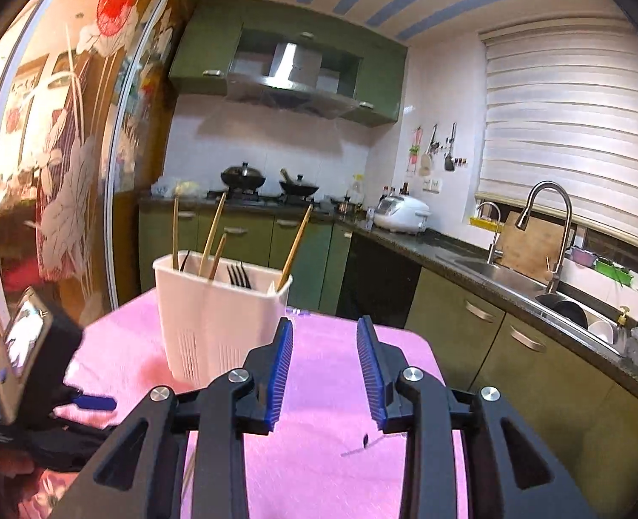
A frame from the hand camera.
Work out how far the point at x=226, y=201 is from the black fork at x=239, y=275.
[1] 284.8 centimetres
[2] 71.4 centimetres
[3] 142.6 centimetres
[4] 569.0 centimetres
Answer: 3
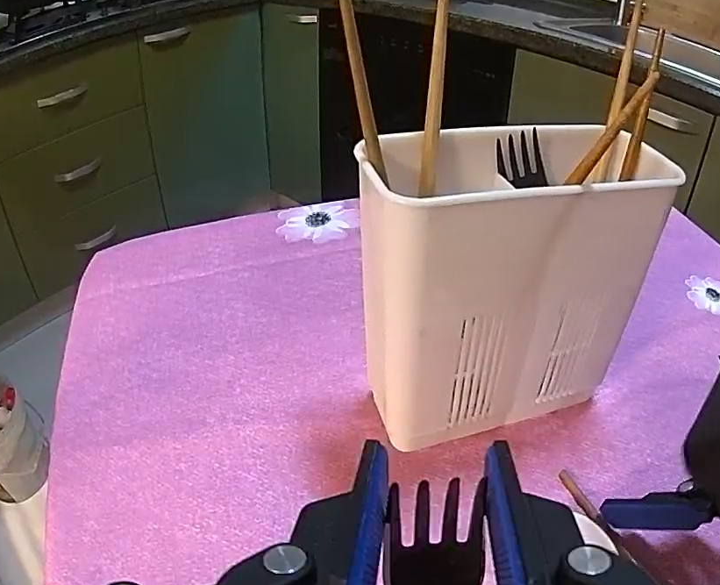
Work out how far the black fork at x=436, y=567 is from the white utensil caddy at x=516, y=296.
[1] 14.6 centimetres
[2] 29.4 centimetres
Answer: 1
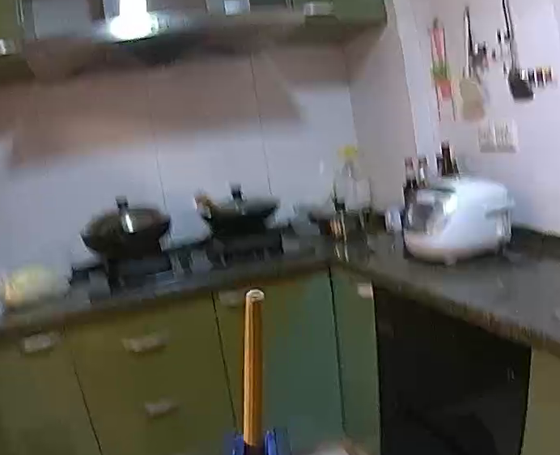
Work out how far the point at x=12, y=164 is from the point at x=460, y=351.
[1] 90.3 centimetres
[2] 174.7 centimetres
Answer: 2
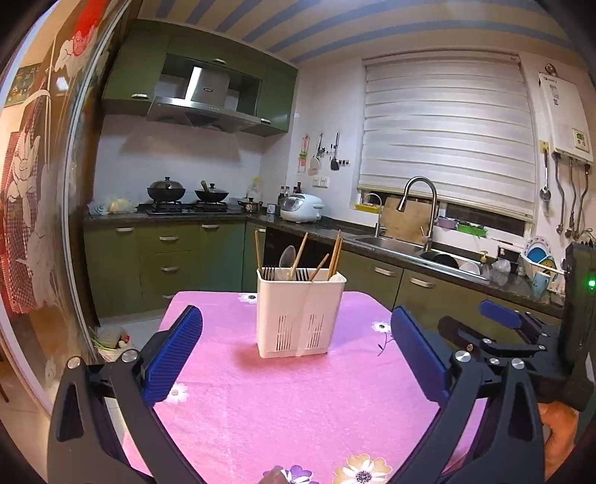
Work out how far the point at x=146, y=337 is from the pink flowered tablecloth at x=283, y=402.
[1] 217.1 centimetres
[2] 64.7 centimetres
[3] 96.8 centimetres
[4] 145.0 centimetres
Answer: 4
